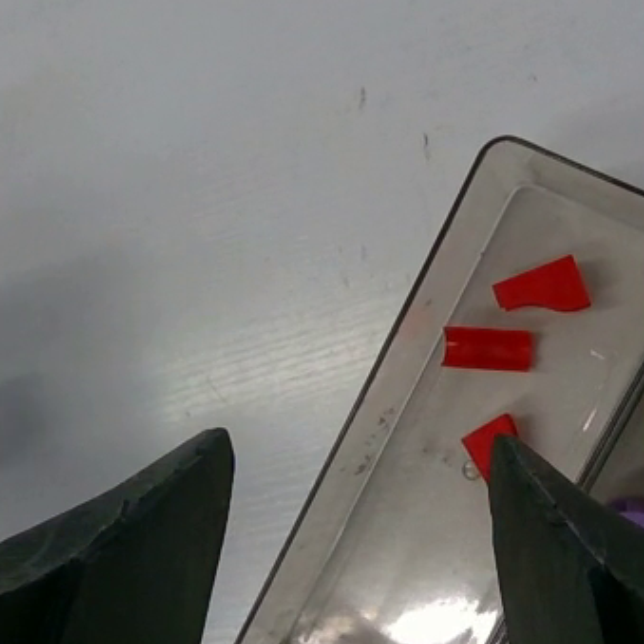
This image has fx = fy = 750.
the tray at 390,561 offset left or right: 8 mm to the right.
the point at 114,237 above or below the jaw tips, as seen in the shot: Above.
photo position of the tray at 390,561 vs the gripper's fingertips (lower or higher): Lower.
